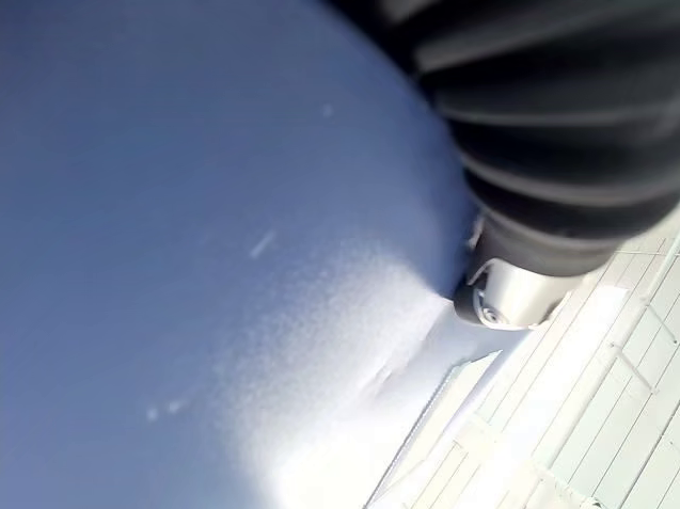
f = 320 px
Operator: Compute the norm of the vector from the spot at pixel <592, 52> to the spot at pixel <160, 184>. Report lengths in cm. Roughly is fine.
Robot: 6 cm
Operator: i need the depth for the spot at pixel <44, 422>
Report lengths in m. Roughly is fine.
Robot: 0.07 m
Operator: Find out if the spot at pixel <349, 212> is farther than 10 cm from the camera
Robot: no
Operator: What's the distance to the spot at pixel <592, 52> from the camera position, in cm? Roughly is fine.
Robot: 4 cm
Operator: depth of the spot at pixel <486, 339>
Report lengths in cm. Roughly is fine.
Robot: 11 cm
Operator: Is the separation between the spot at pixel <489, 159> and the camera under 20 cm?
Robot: yes
